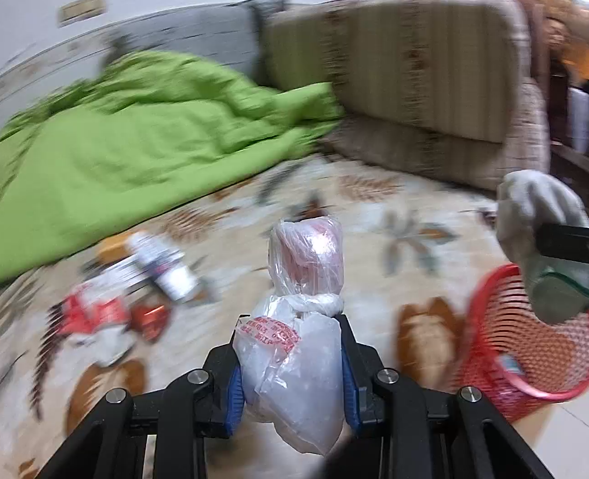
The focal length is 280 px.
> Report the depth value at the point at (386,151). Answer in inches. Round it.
That's 25 in.
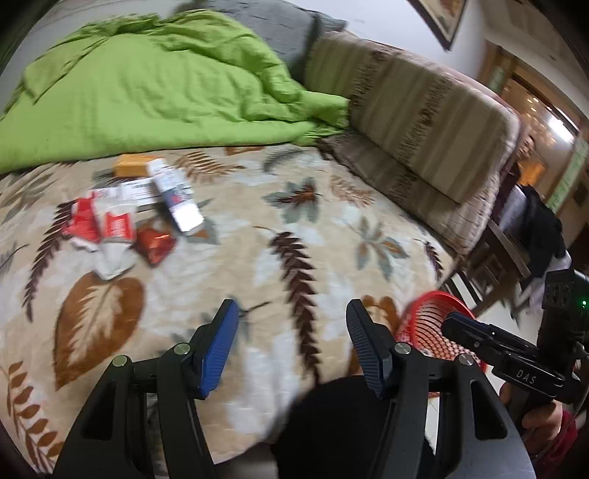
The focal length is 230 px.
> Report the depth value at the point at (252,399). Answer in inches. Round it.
That's 7 in.
